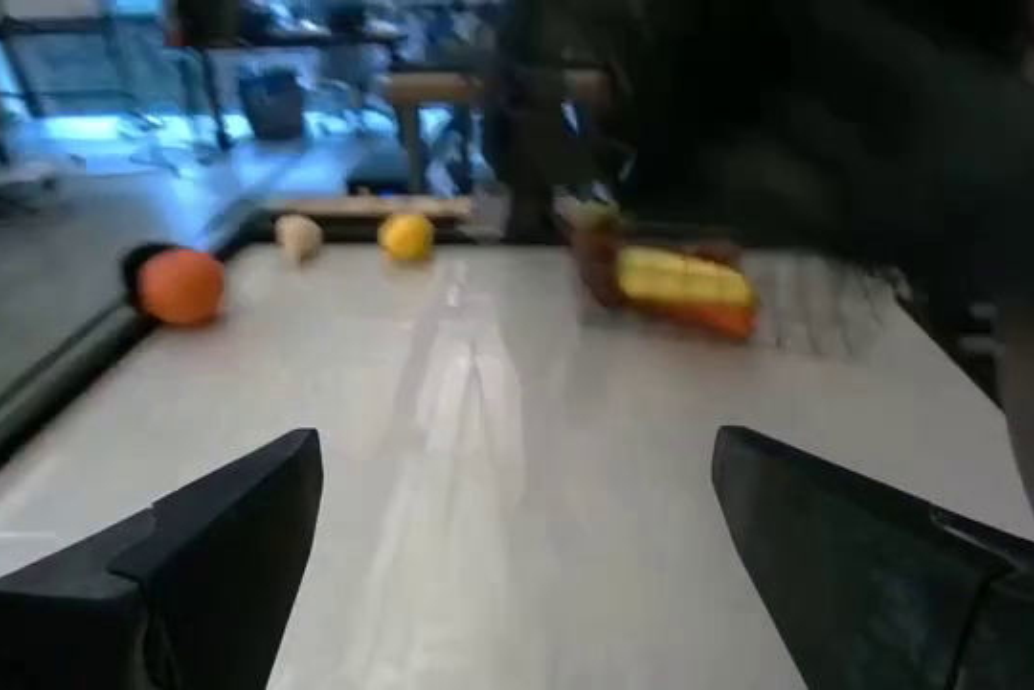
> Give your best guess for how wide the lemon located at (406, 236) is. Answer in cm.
Roughly 6 cm.
